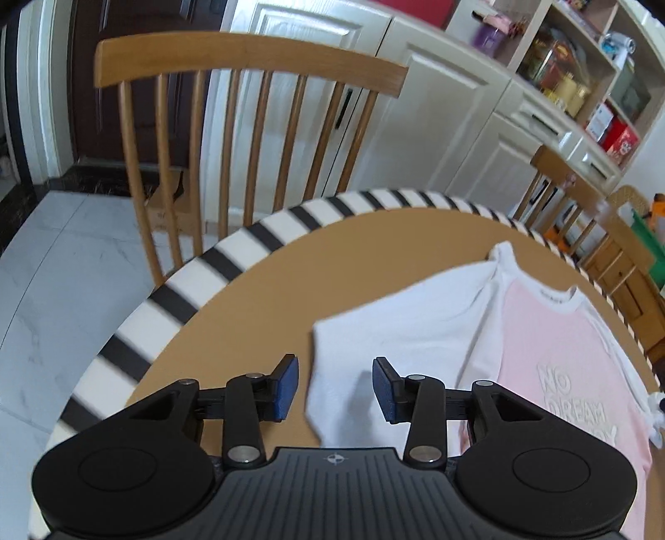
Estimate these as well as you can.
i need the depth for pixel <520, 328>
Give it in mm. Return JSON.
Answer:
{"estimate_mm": 250}
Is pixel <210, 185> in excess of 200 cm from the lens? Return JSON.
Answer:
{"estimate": false}
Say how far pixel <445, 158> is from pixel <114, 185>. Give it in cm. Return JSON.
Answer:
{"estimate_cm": 144.0}
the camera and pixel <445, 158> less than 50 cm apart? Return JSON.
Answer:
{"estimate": false}
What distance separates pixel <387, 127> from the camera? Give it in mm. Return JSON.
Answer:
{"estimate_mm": 843}
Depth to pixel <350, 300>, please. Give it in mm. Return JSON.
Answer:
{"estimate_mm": 214}
